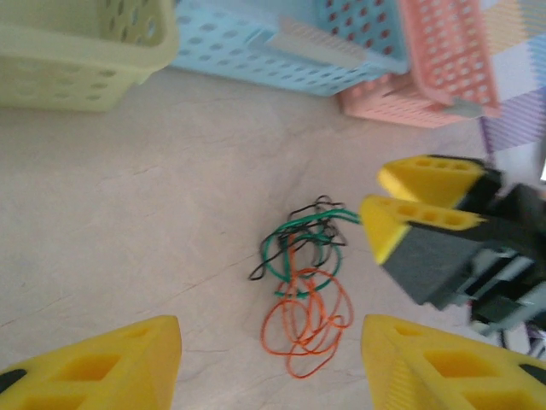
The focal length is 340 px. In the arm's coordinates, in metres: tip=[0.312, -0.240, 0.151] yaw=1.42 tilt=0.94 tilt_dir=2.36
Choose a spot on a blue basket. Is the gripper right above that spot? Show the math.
Blue basket: at (228, 36)
Spot straight below the gripper: (128, 313)
Error right in the image ≈ 0.024 m
Error up in the image ≈ 0.157 m
Image right, in the arm's axes = (cos(yaw), sin(yaw)) = (cos(1.42), sin(1.42)) = (0.150, 0.989)
Image up, in the arm's axes = (-sin(yaw), cos(yaw)) = (-0.989, 0.150)
Move = error right × image right + error up × image up = 0.024 × (0.150, 0.989) + 0.157 × (-0.989, 0.150) = (-0.152, 0.047) m
Goal = tip + move = (0.312, -0.240) + (-0.152, 0.047) = (0.160, -0.193) m
Distance to move = √((-0.152)² + 0.047²) = 0.159 m
Lined up (within 0.02 m)? 0.159 ≥ 0.02, so no
